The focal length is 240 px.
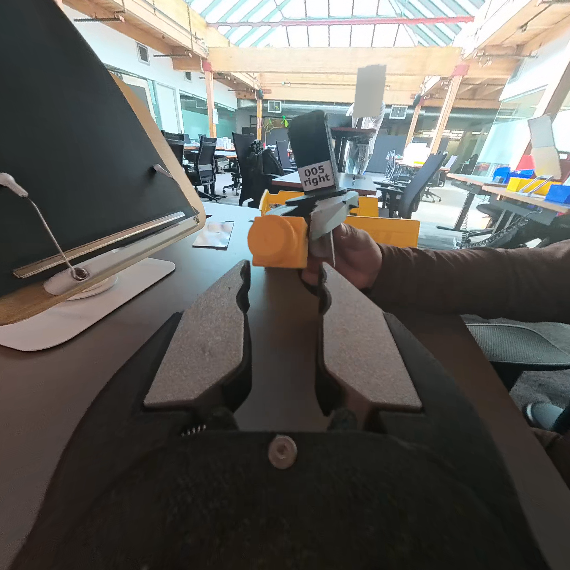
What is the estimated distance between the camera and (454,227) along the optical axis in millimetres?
3659

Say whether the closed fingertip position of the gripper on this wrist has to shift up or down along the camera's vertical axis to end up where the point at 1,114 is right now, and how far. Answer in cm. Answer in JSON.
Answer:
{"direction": "up", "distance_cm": 13.1}

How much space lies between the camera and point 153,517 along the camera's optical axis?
1.63 inches

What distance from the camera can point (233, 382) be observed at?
69mm

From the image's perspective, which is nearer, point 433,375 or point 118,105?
point 433,375

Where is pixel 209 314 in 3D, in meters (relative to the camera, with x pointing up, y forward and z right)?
(-0.011, 0.092, -0.029)

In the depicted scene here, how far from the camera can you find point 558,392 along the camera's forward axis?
115.4 centimetres

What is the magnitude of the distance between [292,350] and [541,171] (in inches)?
110.45

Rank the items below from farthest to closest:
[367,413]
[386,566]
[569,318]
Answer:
[569,318]
[367,413]
[386,566]

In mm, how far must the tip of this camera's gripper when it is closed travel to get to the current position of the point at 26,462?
222

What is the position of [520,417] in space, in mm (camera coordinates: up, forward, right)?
(-120, 217, 214)

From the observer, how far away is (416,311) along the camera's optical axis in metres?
0.36

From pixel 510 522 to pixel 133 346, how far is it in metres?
0.30

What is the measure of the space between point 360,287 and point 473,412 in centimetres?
26.7

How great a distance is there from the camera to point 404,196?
7.353 feet

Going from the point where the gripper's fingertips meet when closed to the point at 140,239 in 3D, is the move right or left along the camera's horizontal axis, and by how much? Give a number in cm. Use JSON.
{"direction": "left", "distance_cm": 17.2}

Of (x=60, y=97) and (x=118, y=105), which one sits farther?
(x=118, y=105)

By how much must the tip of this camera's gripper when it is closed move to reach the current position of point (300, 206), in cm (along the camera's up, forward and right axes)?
(7.2, 11.1, 1.7)

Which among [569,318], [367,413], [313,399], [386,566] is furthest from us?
[569,318]

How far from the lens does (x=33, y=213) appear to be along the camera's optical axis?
0.20 m

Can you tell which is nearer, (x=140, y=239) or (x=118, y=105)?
(x=140, y=239)

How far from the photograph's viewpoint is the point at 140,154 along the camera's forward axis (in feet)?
1.08

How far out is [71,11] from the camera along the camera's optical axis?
4.47 meters

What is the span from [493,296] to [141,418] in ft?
1.30

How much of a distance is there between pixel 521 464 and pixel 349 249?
23.2 centimetres

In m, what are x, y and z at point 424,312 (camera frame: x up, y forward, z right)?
(-0.041, 0.353, 0.207)

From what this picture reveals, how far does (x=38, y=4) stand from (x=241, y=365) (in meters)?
0.49
